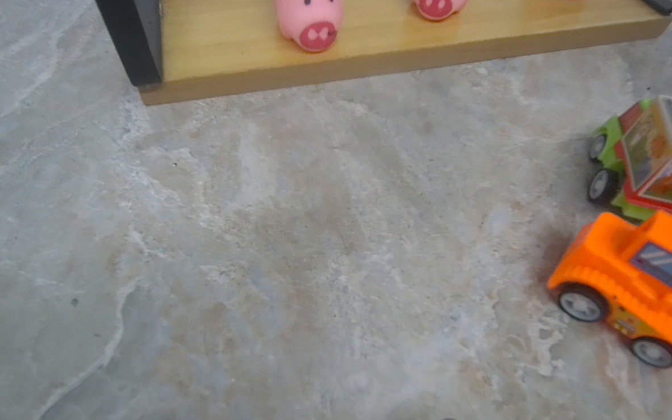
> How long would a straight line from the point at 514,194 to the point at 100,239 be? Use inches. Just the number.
6.3
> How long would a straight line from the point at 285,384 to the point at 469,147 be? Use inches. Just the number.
4.8
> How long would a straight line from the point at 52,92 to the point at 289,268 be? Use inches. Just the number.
5.7
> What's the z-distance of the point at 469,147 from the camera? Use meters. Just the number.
0.174
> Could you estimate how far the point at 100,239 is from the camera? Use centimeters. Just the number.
13.4
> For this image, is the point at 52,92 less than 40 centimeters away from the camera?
yes
